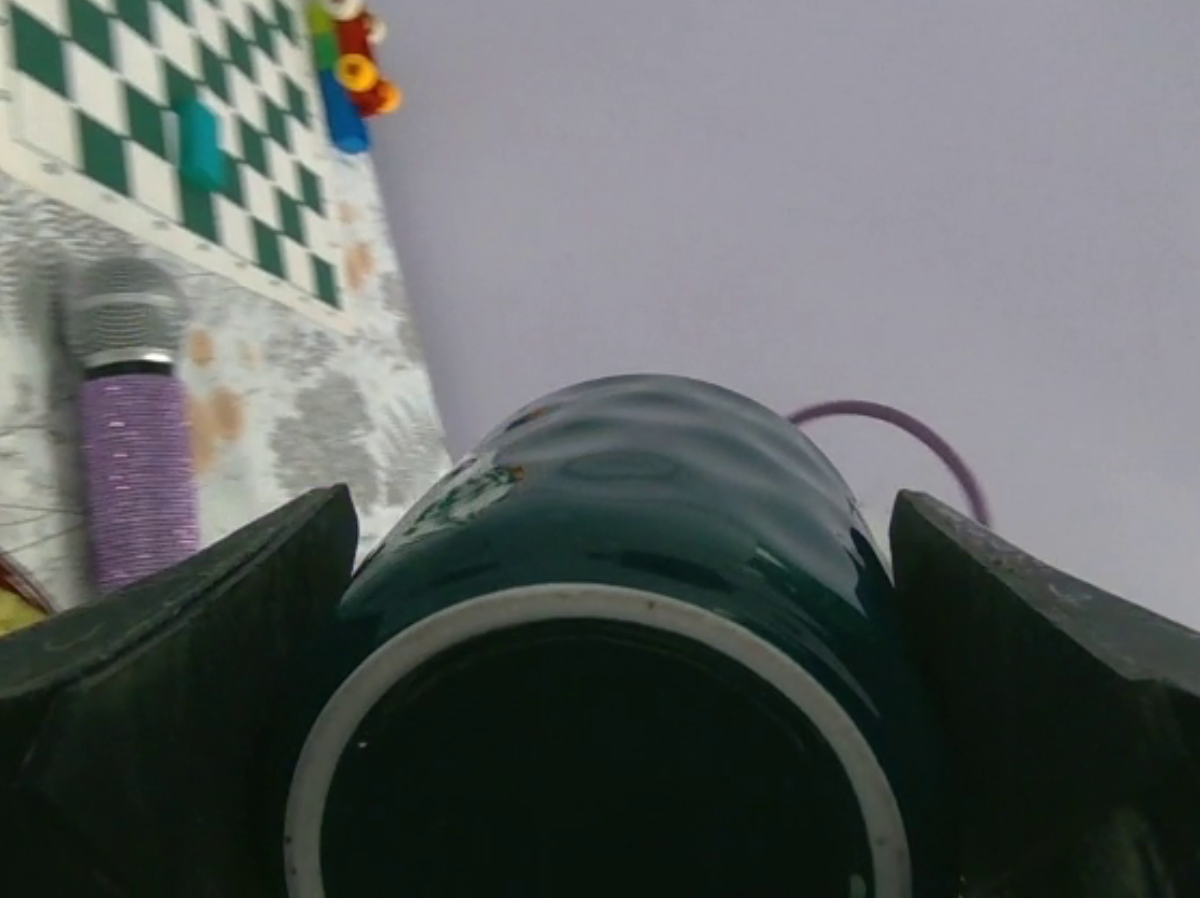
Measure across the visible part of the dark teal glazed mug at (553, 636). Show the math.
Physical size ≈ 6.5 cm
Edge pixels: (326, 636), (899, 636)
Size in the image = 899 − 326 = 573 px
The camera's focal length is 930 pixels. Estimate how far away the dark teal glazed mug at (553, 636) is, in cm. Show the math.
Depth = focal length × physical size ÷ size in the image = 930 × 6.5 ÷ 573 = 10.5 cm
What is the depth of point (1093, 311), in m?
0.795
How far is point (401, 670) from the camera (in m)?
0.098
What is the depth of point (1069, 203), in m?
0.794
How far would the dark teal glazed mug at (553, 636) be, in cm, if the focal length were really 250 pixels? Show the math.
Depth = focal length × physical size ÷ size in the image = 250 × 6.5 ÷ 573 = 2.8 cm
